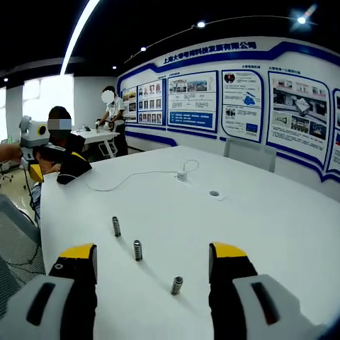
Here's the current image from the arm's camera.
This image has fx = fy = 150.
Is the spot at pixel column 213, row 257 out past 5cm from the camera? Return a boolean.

True

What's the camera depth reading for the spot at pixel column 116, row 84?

About 432.4cm.

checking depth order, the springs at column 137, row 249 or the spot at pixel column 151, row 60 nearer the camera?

The springs at column 137, row 249.

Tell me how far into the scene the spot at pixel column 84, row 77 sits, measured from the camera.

About 348.9cm.

